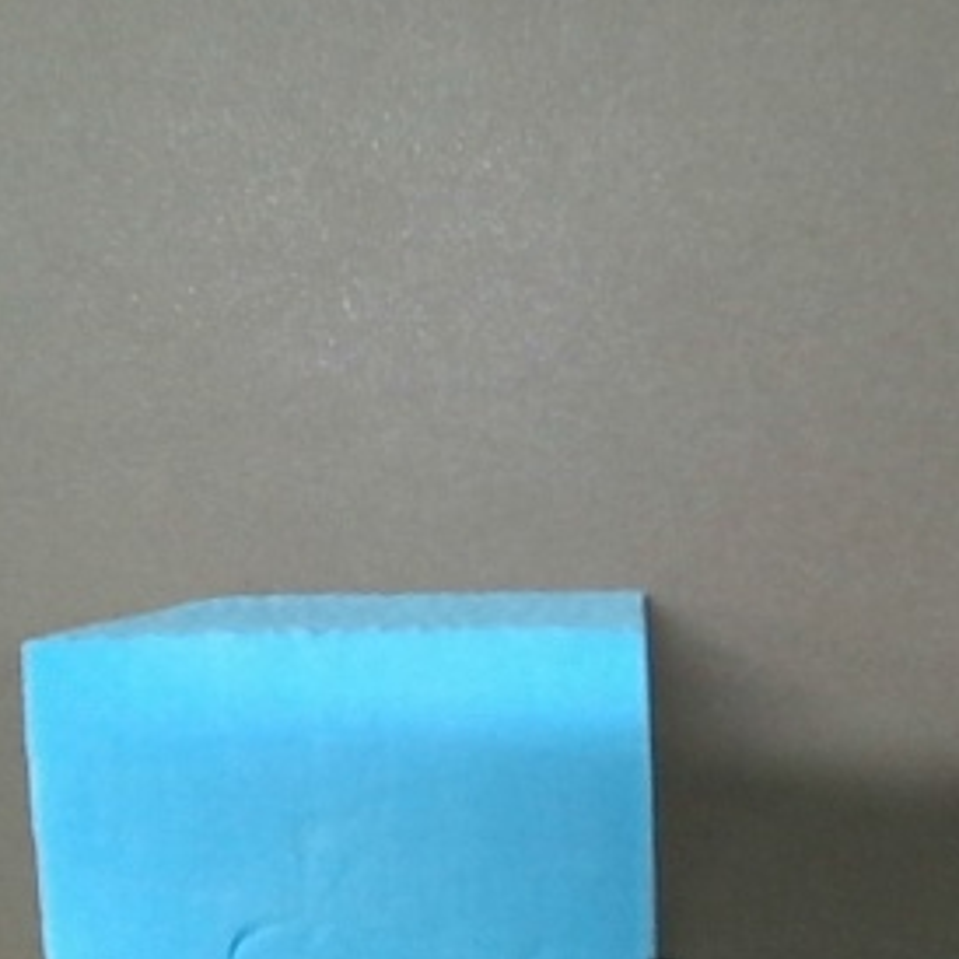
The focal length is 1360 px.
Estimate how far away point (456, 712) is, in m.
0.123
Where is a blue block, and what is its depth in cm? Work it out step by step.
Location: (348, 827)
Edge pixels: (46, 948), (652, 940)
Apparent size = √((652 - 46)² + (948 - 940)²) = 606 px
True size ≈ 5.7 cm
Distance = focal length · true size / apparent size = 1360 · 5.7 / 606 = 12.8 cm
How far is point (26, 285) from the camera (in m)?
0.194
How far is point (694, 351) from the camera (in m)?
0.181
